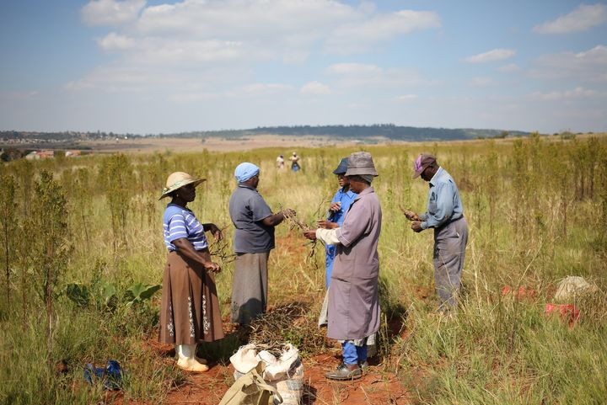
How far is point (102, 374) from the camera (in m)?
3.645
